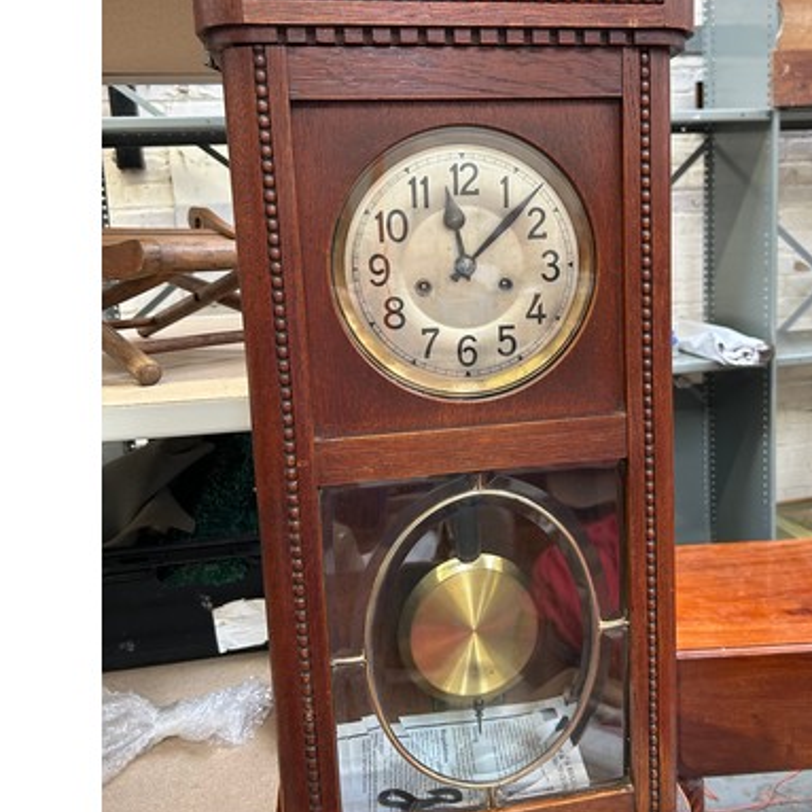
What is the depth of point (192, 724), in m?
0.934
